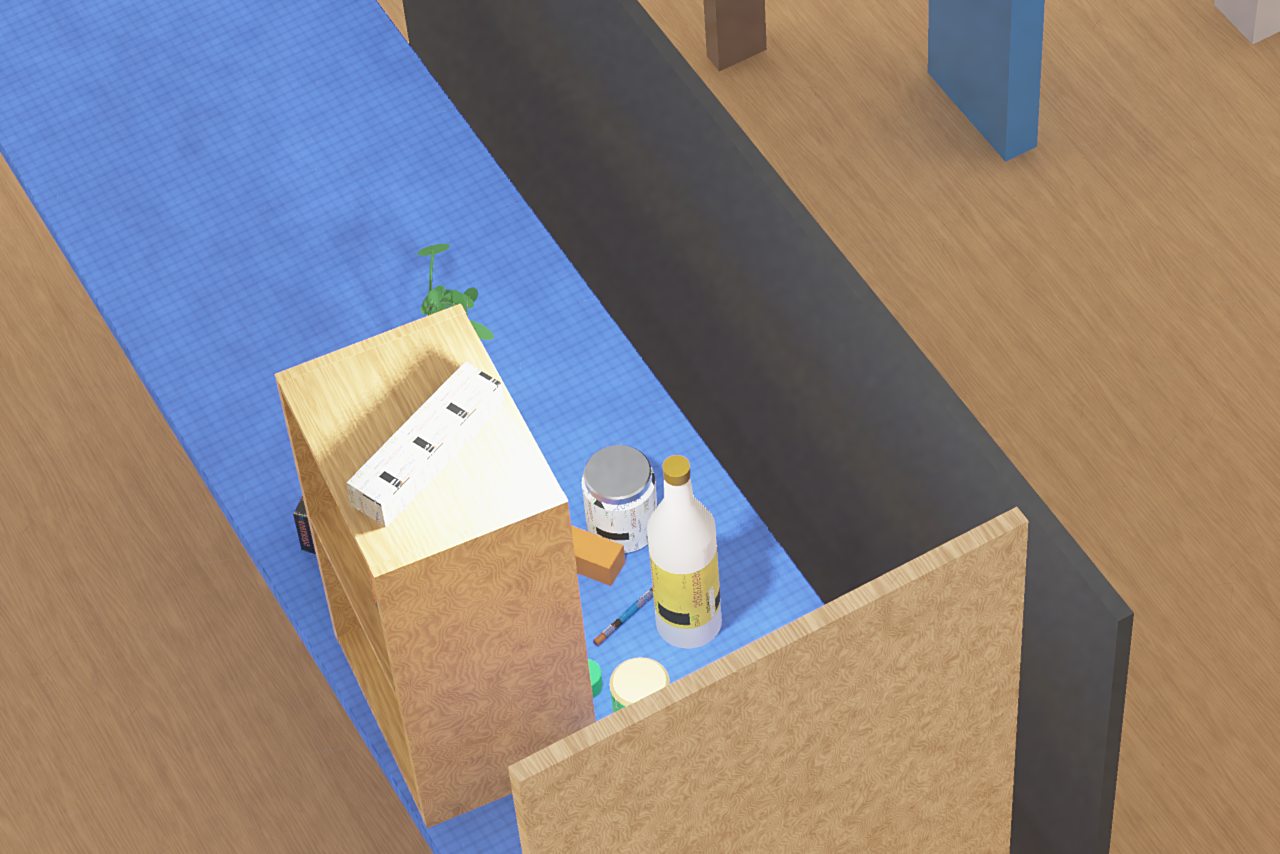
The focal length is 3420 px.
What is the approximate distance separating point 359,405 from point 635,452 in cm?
50.9

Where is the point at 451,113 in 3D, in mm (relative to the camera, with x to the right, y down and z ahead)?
(-245, -407, 4446)

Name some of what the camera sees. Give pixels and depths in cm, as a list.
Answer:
- pen [623,617]: 394.4 cm
- jar [619,495]: 392.3 cm

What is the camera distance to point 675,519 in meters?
3.753

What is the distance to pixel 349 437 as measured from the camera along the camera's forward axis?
351.7 cm

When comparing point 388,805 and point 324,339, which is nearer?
point 324,339

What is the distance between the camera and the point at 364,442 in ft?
11.521

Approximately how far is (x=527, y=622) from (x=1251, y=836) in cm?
158.8

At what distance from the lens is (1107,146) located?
5.568m

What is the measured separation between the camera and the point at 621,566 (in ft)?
13.090

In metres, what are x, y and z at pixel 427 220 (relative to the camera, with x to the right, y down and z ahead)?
(-0.269, -0.262, 4.338)

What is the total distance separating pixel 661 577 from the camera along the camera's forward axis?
12.551ft

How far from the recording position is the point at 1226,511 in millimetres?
5118

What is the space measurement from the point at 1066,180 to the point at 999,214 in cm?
13.1

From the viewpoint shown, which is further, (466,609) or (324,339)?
(324,339)

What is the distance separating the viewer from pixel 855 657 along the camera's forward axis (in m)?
3.286

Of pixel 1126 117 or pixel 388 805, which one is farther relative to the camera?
pixel 1126 117

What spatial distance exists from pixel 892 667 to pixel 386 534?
527 millimetres
